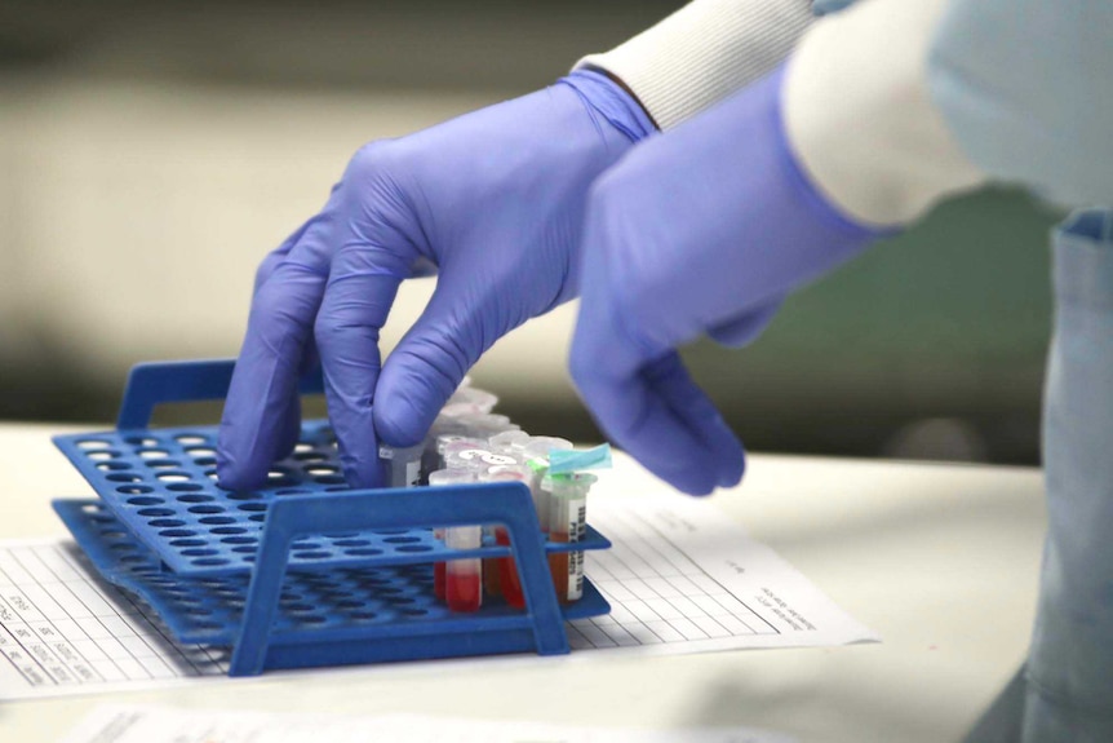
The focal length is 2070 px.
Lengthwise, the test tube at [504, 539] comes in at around 1.7 in.
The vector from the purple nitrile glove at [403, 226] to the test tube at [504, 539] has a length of 5.4 in.
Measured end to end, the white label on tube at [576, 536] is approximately 1.3 in.
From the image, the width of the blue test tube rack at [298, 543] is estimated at 3.7 in.
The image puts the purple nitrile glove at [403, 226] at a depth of 29.0 in.
